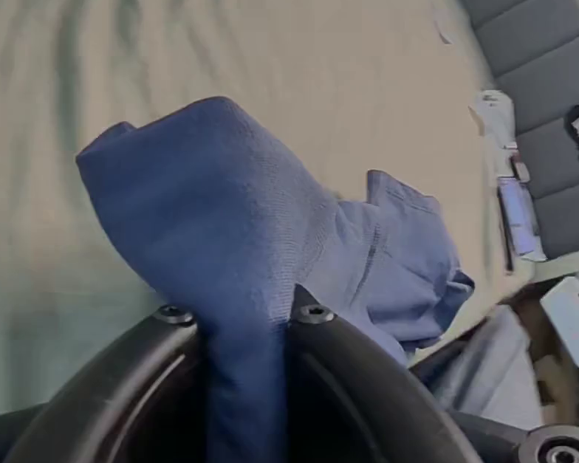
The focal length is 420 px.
Report the depth value at the surface at (106, 159). Give it in centimetres.
Answer:
11.0 cm
Let me know the depth of the surface at (406, 46). Give it in centimetres.
Answer:
58.3 cm
What is the distance between the camera and the surface at (470, 231) (centimetres)?
Answer:
56.9 cm
From where the camera stands, is the surface at (338, 50) or the surface at (320, 374) closer?
Answer:
the surface at (320, 374)
What's the z-distance of the surface at (410, 149) from the camera (centimetres)?
Answer:
48.6 cm
distance camera the surface at (231, 339)
Give it in centimetres.
Answer:
9.4 cm
